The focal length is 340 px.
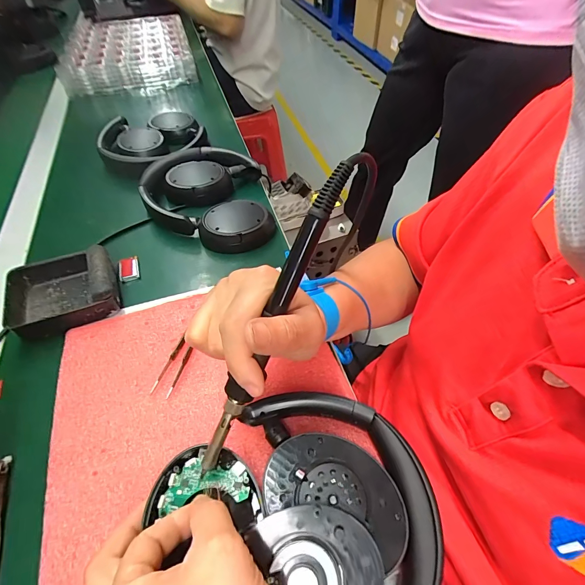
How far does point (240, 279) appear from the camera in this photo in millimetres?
213

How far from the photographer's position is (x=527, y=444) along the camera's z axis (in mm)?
201

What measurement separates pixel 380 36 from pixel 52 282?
2732mm

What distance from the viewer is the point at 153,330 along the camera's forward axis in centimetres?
32.1

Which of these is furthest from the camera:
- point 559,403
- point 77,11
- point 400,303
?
point 77,11

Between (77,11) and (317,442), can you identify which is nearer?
(317,442)

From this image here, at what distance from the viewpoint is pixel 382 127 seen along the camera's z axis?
3.007 ft

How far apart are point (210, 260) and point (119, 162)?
22.3 centimetres

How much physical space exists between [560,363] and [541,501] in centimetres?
8.1

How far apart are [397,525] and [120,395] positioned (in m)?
0.227

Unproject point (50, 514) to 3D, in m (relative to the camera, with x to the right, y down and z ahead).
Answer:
(-0.164, 0.150, 0.230)

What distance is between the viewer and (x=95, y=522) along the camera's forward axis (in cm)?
22.7

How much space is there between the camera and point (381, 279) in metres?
0.333

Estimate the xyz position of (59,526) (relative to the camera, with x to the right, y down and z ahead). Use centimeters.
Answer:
(-15.5, 15.5, 22.6)

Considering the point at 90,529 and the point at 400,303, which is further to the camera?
the point at 400,303

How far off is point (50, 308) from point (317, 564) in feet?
1.087

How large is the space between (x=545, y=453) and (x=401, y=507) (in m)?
0.087

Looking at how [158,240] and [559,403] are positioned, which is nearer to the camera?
[559,403]

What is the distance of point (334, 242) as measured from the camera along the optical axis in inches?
26.05

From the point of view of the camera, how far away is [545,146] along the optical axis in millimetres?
213

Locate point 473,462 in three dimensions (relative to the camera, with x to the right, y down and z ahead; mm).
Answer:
(124, 117, 233)

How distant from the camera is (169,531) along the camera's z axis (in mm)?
190

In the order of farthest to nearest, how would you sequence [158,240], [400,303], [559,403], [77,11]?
[77,11] > [158,240] > [400,303] > [559,403]
